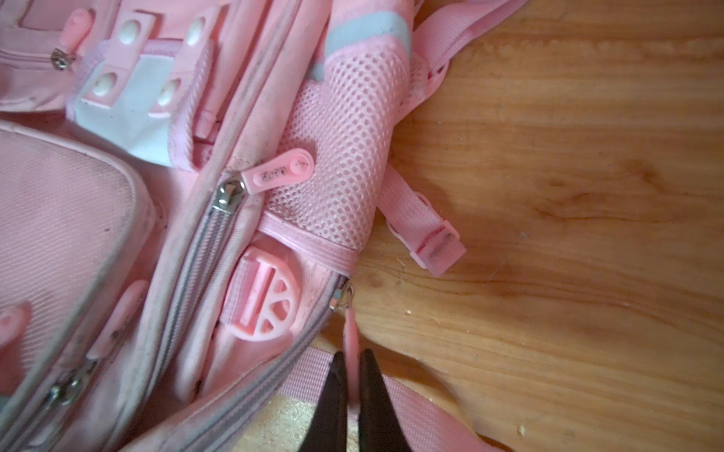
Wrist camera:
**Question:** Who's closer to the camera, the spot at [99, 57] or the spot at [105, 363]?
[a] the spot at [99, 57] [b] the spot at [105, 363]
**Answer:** [b] the spot at [105, 363]

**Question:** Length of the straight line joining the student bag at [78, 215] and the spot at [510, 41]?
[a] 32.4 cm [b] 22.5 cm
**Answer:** [b] 22.5 cm

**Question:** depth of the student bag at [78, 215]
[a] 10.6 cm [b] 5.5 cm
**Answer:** [a] 10.6 cm

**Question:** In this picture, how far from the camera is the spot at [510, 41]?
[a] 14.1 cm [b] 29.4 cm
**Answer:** [a] 14.1 cm

